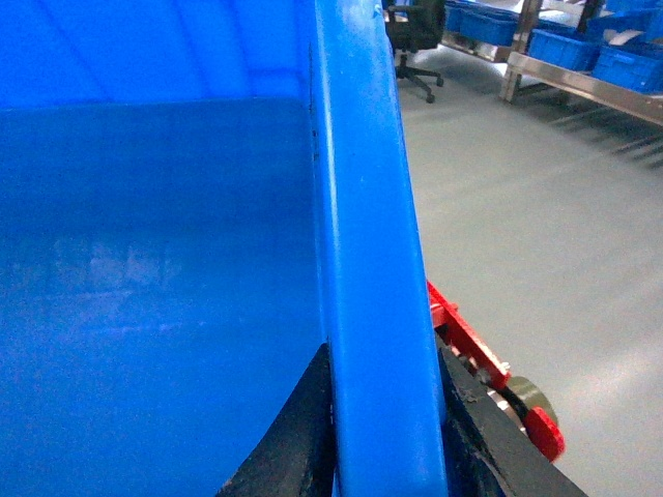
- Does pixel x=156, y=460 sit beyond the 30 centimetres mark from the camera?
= no
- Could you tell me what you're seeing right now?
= I see a large blue plastic bin close up with my dark gripper at its edge, a red wheeled frame beside it on a grey floor, and an office chair and a metal rack with blue bins in the background.
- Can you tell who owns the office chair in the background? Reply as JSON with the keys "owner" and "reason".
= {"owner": null, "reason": "I can't tell who owns the chair from a photo."}
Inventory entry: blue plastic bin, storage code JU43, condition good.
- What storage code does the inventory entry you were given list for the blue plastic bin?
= JU43
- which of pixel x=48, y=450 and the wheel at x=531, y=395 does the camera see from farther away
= wheel at x=531, y=395
